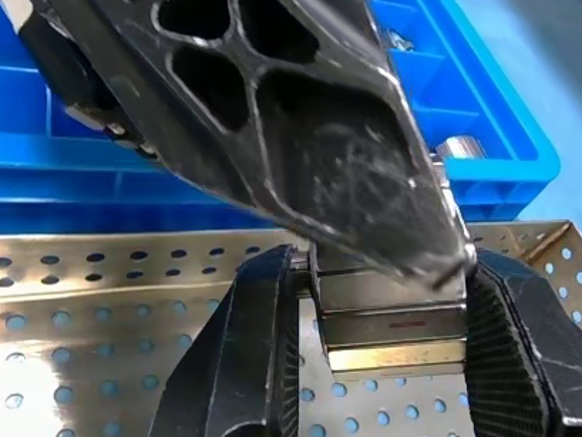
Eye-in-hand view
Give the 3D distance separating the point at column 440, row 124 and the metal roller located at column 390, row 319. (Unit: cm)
25.1 centimeters
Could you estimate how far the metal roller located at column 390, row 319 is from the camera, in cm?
8.4 centimeters
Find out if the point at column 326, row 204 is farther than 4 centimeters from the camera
yes
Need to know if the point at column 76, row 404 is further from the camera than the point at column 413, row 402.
no
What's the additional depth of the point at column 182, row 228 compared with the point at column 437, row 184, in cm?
16.4 centimeters
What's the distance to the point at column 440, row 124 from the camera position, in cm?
31.6 centimeters
